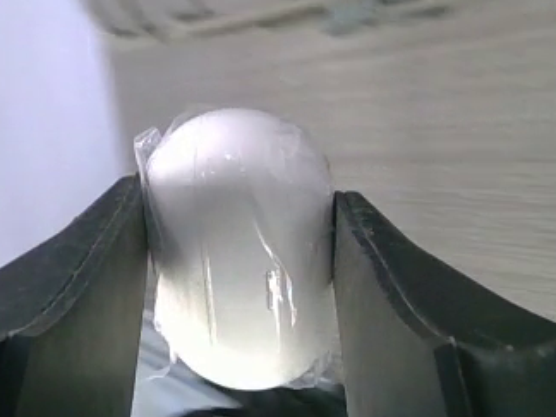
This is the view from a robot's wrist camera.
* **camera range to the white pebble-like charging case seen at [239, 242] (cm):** 14
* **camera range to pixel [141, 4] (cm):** 56
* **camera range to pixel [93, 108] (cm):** 71
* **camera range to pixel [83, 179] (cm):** 71
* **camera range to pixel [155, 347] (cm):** 70
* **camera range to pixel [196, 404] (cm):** 66
